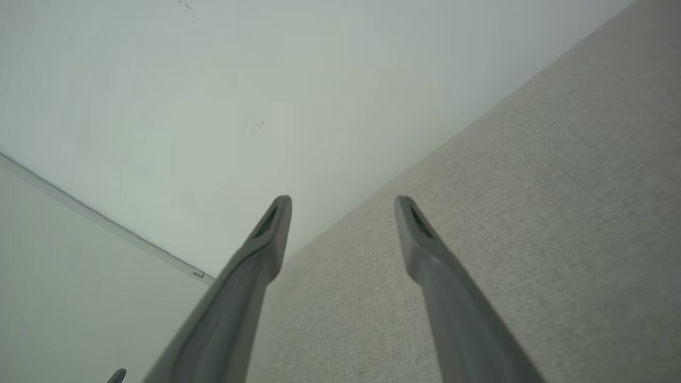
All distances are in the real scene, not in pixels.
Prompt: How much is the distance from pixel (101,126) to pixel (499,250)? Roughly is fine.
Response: It comes to 898mm.

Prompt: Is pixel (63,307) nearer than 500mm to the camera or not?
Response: No.

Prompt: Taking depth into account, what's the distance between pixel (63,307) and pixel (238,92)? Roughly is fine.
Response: About 759mm apart.

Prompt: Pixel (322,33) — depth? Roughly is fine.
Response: 490mm or so.

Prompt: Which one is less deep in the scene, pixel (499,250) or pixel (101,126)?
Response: Pixel (499,250) is closest.

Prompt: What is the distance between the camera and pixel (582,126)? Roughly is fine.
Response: Pixel (582,126) sits about 229mm away.

